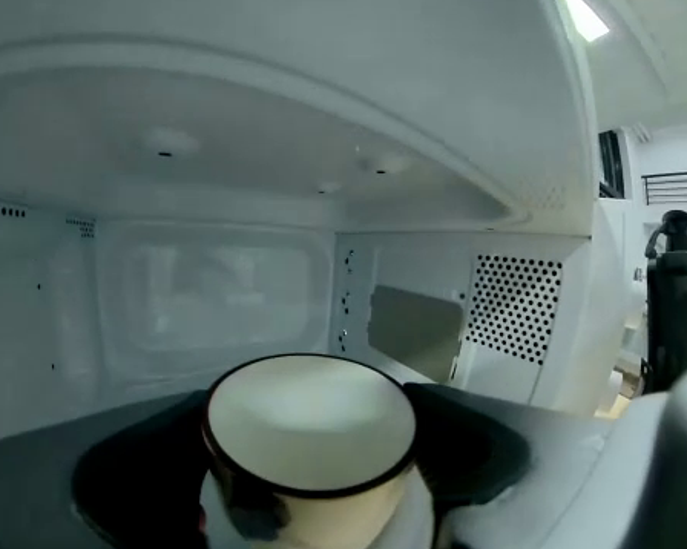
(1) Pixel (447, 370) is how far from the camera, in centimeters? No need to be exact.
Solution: The camera is 18 cm from pixel (447, 370).
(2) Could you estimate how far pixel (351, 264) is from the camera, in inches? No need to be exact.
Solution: Estimated at 11 in.
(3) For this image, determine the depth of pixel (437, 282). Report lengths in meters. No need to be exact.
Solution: Approximately 0.19 m.
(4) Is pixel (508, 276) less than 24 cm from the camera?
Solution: yes
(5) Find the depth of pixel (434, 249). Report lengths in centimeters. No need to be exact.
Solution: That's 19 cm.
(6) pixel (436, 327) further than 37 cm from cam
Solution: no
